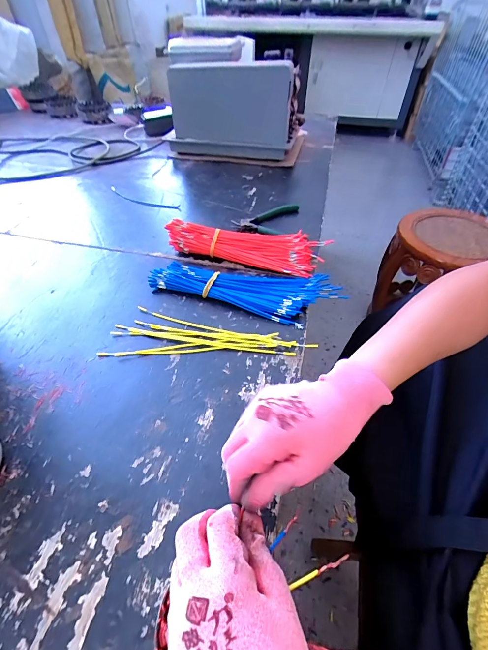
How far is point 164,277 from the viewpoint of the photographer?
0.50 meters

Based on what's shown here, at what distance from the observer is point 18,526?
0.29 meters

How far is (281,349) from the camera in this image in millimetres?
417

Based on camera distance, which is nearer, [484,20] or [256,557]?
[256,557]

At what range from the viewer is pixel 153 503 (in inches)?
11.83

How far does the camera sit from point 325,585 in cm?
68.6

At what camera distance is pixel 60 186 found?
2.501 feet

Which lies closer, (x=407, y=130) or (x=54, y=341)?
(x=54, y=341)

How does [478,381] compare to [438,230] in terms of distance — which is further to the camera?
[438,230]

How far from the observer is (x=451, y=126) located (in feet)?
5.16

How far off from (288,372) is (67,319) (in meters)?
0.33

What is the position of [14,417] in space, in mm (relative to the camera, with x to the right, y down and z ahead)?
(-262, 106, 366)

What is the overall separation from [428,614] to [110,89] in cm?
246.4

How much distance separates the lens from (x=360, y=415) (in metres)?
0.26

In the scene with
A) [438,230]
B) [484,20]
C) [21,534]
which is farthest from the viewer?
[484,20]

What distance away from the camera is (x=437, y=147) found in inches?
67.12

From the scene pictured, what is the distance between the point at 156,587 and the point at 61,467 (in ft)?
0.49

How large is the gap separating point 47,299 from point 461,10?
2.52 m

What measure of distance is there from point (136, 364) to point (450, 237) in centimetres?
91.7

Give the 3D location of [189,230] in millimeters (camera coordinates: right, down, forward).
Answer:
(-94, -162, 547)

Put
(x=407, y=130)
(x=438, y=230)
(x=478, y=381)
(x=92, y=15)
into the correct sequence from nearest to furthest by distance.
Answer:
(x=478, y=381) < (x=438, y=230) < (x=92, y=15) < (x=407, y=130)

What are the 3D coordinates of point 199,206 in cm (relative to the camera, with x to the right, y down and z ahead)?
(-9.4, -25.4, 68.7)

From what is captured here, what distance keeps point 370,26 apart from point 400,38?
0.919 feet
